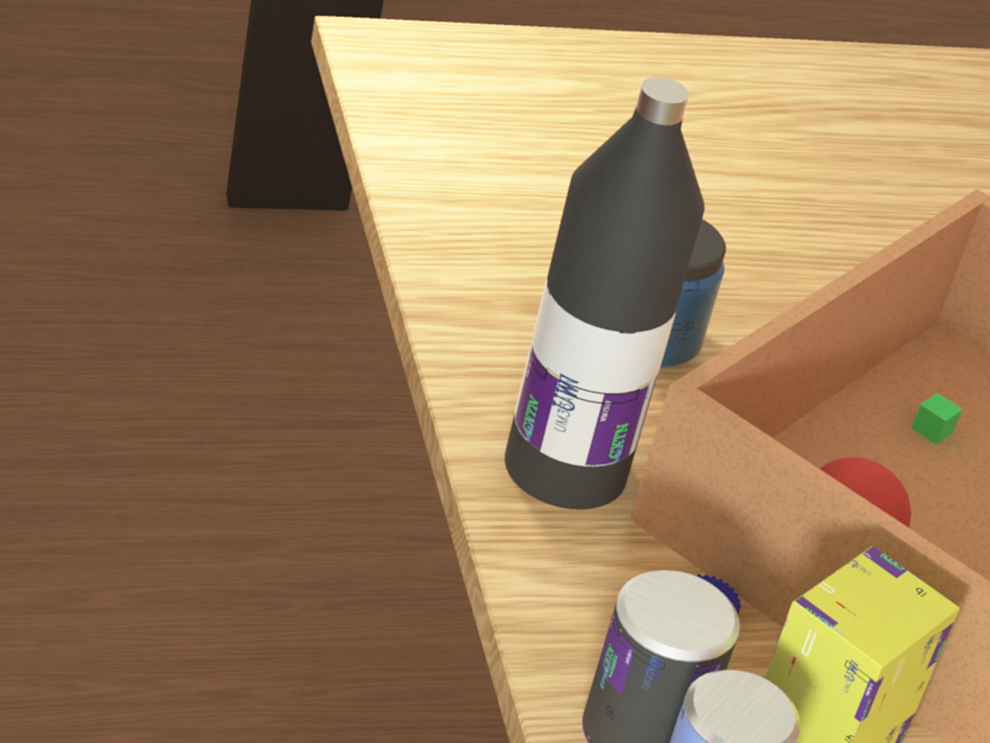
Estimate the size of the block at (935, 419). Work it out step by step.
Physical size ~ 3.2 cm
Edge pixels: (925, 436), (948, 400)
Apparent size = sqrt((948 - 925)**2 + (436 - 400)**2) = 43 px
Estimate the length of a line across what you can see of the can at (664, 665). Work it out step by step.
Physical size ~ 6.2 cm
Edge pixels: (603, 647), (700, 676)
Apparent size = sqrt((700 - 603)**2 + (676 - 647)**2) = 101 px
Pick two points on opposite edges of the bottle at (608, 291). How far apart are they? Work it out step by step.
Physical size ~ 8.6 cm
Edge pixels: (548, 274), (676, 310)
Apparent size = sqrt((676 - 548)**2 + (310 - 274)**2) = 133 px
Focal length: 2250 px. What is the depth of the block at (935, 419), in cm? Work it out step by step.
Depth = focal length * physical size / apparent size = 2250 * 3.2 / 43 = 167.4 cm
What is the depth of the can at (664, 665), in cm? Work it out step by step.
Depth = focal length * physical size / apparent size = 2250 * 6.2 / 101 = 138.1 cm
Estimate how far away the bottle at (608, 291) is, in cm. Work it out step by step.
Depth = focal length * physical size / apparent size = 2250 * 8.6 / 133 = 145.5 cm
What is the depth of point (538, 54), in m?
2.021
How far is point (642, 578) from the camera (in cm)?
133.7
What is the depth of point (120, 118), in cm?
354.1
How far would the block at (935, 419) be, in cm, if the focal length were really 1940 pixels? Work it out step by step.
Depth = focal length * physical size / apparent size = 1940 * 3.2 / 43 = 144.4 cm
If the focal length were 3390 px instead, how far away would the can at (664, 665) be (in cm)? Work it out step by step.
Depth = focal length * physical size / apparent size = 3390 * 6.2 / 101 = 208.1 cm
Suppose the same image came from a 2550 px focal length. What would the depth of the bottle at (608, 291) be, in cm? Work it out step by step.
Depth = focal length * physical size / apparent size = 2550 * 8.6 / 133 = 164.9 cm
